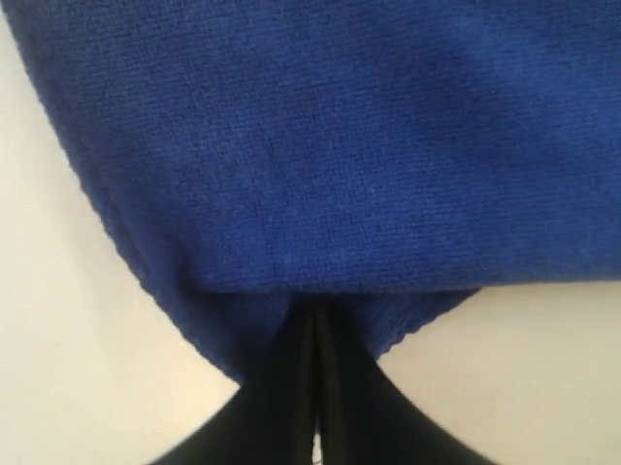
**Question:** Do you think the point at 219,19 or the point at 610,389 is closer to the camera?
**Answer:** The point at 219,19

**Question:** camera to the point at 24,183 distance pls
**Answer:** Approximately 11.7 centimeters

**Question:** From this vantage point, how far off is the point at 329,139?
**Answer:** Approximately 10.5 centimeters

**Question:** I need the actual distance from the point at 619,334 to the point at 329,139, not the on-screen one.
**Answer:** Approximately 9.3 centimeters

